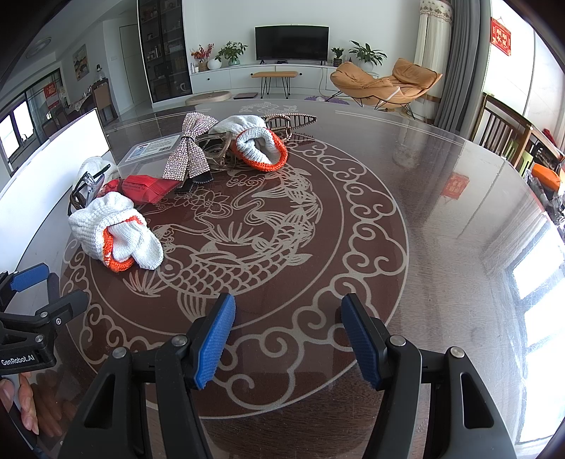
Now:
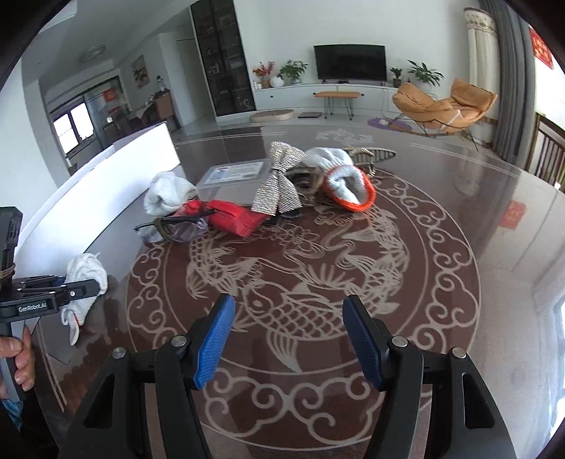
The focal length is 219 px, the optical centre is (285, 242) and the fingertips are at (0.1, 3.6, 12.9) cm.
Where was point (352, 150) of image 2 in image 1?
[270, 116]
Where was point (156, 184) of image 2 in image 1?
[83, 169]
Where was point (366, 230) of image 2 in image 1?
[278, 187]
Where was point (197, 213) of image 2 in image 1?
[115, 190]
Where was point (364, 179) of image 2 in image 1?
[275, 139]
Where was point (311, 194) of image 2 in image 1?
[221, 158]
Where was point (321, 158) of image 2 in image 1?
[233, 124]
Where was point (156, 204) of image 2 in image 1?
[83, 189]
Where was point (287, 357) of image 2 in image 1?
[196, 316]
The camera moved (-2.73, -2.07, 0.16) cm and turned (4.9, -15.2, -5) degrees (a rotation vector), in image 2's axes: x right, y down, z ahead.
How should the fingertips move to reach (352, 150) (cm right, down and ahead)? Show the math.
Same point in image 1: (270, 116)
Lens distortion: too large to triangulate
Estimated depth ≈ 25.6 cm
Right of the camera ≈ 8.7 cm
Down from the camera ≈ -11.9 cm
From the fingertips = (right, down, depth) - fingertips = (8.7, -11.9, 25.6) - (0.1, 3.6, 12.9) = (8.6, -15.5, 12.7) cm
Between the fingers? no
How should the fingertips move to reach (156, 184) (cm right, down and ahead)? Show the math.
Same point in image 1: (83, 169)
Lens distortion: too large to triangulate
Estimated depth ≈ 25.1 cm
Right of the camera ≈ -17.5 cm
Down from the camera ≈ -7.8 cm
From the fingertips = (right, down, depth) - fingertips = (-17.5, -7.8, 25.1) - (0.1, 3.6, 12.9) = (-17.6, -11.4, 12.2) cm
Between the fingers? no
